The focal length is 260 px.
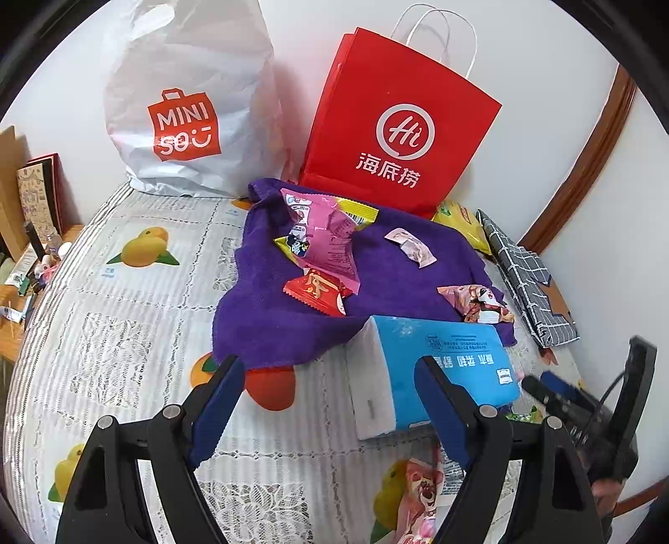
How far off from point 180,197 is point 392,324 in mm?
314

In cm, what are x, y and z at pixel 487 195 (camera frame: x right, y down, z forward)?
(37.7, -22.8, 49.8)

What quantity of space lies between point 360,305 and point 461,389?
18.5 centimetres

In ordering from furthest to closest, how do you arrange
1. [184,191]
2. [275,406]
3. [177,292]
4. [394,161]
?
1. [394,161]
2. [184,191]
3. [177,292]
4. [275,406]

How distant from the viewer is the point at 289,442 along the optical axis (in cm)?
15.9

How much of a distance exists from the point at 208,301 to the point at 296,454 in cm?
14.8

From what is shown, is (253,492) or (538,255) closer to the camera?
(253,492)

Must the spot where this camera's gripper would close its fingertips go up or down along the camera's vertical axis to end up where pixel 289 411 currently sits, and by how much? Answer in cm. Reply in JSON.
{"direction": "down", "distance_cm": 5.6}

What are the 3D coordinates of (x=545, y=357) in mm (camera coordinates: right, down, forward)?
(382, 119, 322)

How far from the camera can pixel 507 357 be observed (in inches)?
8.08

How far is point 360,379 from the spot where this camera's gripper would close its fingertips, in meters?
0.073

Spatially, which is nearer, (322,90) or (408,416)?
(408,416)

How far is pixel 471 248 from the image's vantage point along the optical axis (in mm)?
391

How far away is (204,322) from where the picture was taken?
0.199 meters

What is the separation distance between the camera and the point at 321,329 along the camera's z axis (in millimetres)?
194

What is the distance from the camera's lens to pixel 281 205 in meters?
0.274

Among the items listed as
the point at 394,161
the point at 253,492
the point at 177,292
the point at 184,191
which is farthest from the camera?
the point at 394,161

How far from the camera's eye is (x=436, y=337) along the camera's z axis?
0.615ft

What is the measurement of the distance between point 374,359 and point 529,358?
31.6cm

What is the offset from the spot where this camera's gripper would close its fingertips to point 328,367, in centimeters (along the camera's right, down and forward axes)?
(-0.1, 3.0, 8.0)

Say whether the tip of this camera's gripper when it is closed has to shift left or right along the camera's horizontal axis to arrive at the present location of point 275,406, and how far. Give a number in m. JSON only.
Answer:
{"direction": "left", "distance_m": 0.040}

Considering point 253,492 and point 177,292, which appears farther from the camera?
point 177,292

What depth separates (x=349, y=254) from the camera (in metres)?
0.270

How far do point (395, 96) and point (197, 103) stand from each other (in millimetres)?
236

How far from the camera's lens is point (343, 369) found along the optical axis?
0.699ft

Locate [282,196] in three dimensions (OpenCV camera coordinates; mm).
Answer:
(-50, -100, 257)

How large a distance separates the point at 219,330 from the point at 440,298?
267mm
